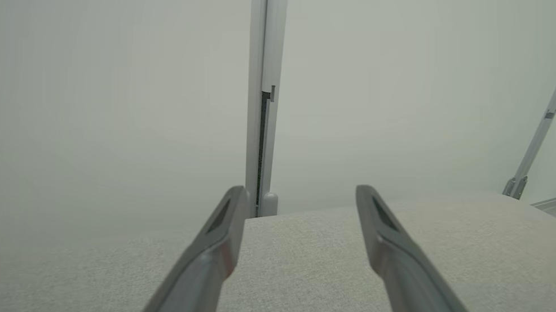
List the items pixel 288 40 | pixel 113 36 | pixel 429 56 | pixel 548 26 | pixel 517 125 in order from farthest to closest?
pixel 517 125
pixel 548 26
pixel 429 56
pixel 288 40
pixel 113 36

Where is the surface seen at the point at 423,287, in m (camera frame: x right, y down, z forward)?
(0.033, 0.030, 0.058)

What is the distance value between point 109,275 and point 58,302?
4.3 cm

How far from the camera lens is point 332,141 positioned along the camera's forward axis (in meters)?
0.70

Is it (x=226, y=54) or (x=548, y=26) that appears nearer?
(x=226, y=54)

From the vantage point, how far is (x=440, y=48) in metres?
0.68

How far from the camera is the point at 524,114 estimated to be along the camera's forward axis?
2.850 feet

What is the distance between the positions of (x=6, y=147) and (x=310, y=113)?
0.58m

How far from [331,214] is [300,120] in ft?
0.96

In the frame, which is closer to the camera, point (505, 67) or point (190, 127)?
point (190, 127)

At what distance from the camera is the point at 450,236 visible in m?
0.36

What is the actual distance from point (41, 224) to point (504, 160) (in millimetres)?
1379

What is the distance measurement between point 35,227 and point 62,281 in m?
0.44

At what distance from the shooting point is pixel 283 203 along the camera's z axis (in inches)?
28.87

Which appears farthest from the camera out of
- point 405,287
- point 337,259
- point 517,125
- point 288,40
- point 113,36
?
point 517,125

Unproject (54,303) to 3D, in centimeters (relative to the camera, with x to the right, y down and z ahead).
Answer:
(-19.2, 12.7, 24.3)

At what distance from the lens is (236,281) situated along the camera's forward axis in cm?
27.1

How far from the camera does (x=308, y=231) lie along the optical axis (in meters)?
0.36

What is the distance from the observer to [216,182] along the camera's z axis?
2.198 ft

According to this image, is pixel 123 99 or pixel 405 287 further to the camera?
pixel 123 99

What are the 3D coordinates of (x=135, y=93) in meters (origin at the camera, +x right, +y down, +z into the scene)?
(-0.266, -0.116, 0.552)

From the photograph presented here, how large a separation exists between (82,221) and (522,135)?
4.446ft

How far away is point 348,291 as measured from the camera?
0.854 feet
